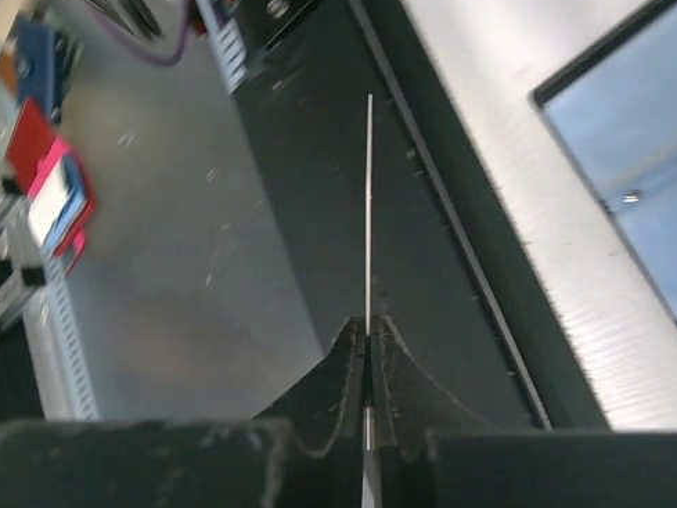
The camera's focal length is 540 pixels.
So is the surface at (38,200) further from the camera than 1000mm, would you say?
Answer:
no
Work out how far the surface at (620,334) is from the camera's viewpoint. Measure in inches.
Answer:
11in, roughly.
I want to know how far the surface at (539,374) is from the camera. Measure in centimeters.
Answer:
Roughly 30cm.
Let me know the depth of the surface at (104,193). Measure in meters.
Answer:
About 0.58m.
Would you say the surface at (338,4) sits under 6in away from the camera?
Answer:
no
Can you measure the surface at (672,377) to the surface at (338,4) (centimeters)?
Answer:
It's about 32cm.
